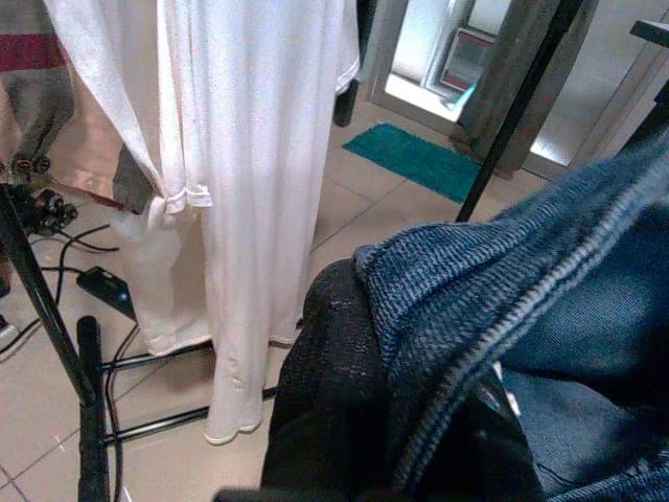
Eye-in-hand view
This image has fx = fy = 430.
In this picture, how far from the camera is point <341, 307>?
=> 6.9 centimetres.
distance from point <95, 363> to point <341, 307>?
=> I get 84.2 centimetres.
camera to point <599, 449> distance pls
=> I'd estimate 10.5 centimetres.
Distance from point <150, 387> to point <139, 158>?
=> ~59.2 centimetres
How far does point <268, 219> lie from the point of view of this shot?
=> 52.6 centimetres, roughly.
